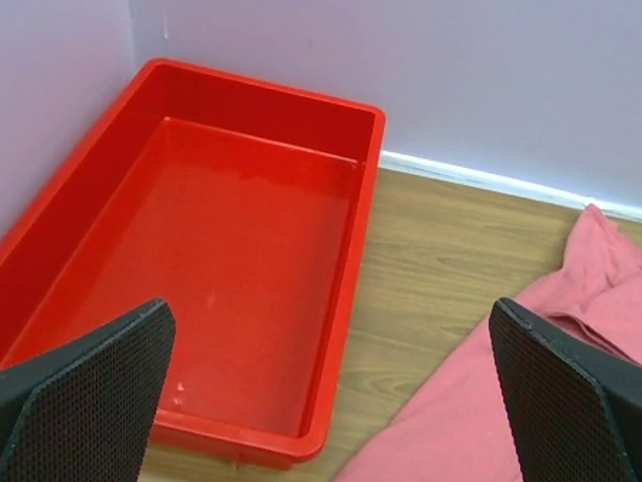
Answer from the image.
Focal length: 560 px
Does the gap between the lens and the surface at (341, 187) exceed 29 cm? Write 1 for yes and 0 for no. 1
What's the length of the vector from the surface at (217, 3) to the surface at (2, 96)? 27.6 cm
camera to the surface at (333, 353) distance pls 43.8 cm
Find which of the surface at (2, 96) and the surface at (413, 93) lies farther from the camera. The surface at (413, 93)
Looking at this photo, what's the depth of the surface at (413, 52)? 64.6 cm
